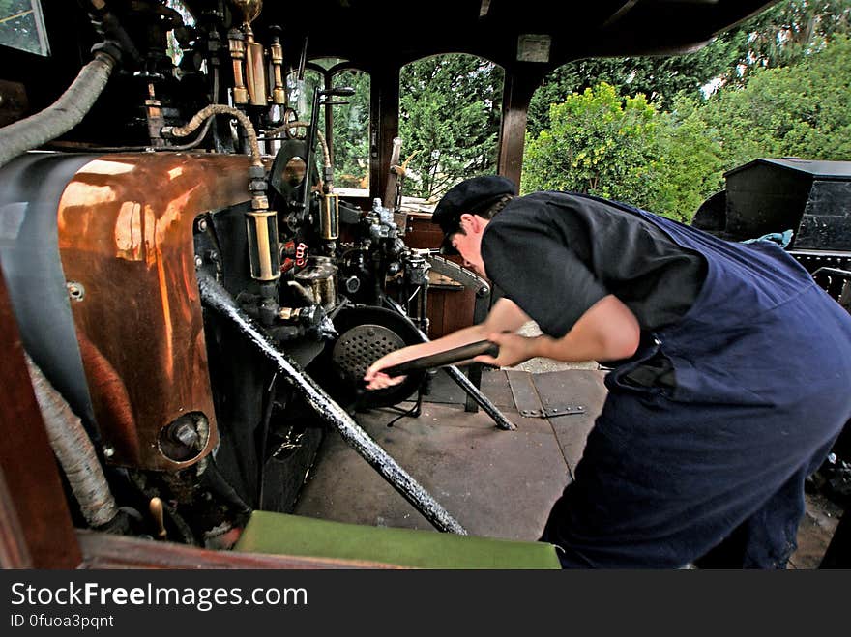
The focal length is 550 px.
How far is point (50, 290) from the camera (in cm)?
78.5
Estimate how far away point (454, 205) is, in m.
1.044
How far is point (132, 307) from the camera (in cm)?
78.6
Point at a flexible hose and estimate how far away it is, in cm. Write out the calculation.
Position in the image: (74, 452)
Endpoints: (28, 356), (105, 524)
Size in the image = sqrt((105 - 28)^2 + (524 - 356)^2) = 185 px
True size ≈ 24.4 cm
Depth = focal length * true size / size in the image = 550 * 24.4 / 185 = 72.5 cm
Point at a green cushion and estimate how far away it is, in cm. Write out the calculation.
Position in the image: (388, 543)
Endpoints: (243, 532), (556, 558)
Size in the image = sqrt((556 - 243)^2 + (558 - 532)^2) = 314 px
True size ≈ 41.0 cm
Depth = focal length * true size / size in the image = 550 * 41.0 / 314 = 71.8 cm
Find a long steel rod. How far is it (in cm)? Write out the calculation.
Position in the image: (330, 410)
Endpoints: (198, 278), (465, 534)
Size in the image = sqrt((465 - 198)^2 + (534 - 278)^2) = 370 px
True size ≈ 70.4 cm
Depth = focal length * true size / size in the image = 550 * 70.4 / 370 = 104.6 cm
